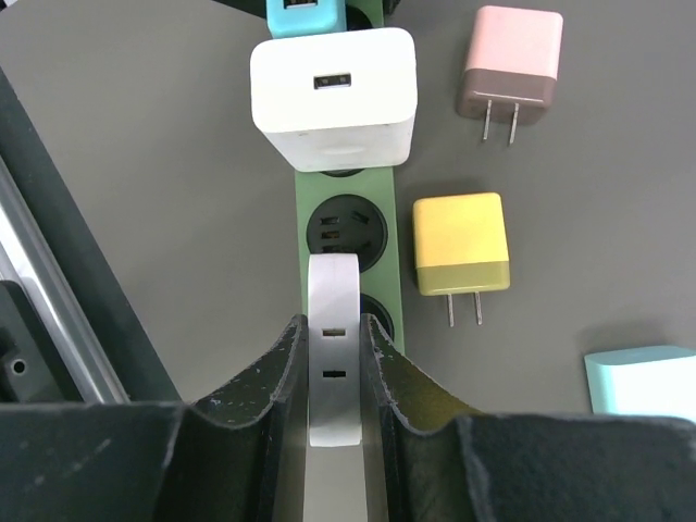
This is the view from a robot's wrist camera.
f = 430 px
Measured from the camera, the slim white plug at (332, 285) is 13.5 cm away.
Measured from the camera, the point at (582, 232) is 21.1 cm away.
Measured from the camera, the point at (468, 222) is 19.1 cm away.
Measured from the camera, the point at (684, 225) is 20.7 cm away.
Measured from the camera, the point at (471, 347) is 21.5 cm away.
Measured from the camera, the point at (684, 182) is 20.7 cm away.
